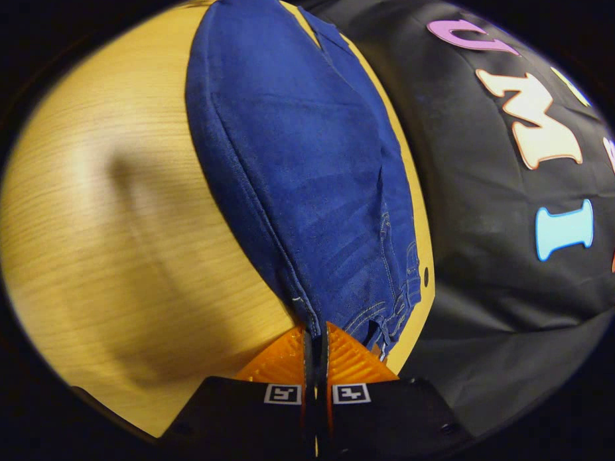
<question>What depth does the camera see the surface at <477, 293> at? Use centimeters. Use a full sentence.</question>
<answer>The distance from the camera to the surface at <477, 293> is 54.5 centimeters.</answer>
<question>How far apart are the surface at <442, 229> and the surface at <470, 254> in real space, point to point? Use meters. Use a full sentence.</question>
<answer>The distance from the surface at <442, 229> to the surface at <470, 254> is 0.134 meters.</answer>
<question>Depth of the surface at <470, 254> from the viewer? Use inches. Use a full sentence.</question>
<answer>The distance between the lens and the surface at <470, 254> is 20.3 inches.</answer>
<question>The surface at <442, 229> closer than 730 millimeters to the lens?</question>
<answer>Yes</answer>
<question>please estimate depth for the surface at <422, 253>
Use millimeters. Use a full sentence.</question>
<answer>The depth of the surface at <422, 253> is 461 millimeters.</answer>
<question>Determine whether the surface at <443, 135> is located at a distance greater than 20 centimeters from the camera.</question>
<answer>Yes</answer>
